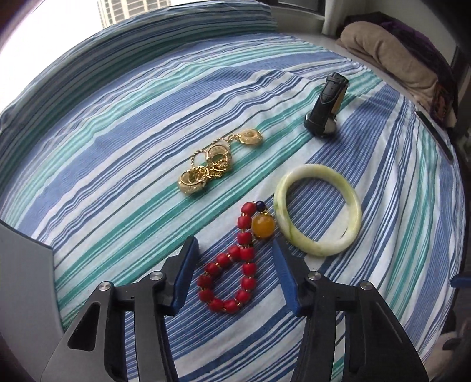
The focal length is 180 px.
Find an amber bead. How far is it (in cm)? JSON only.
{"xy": [262, 225], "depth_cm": 11.9}
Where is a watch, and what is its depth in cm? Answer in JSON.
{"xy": [325, 106], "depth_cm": 14.2}
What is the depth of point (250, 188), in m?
0.147
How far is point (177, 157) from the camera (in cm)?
16.2
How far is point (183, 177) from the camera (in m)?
0.144
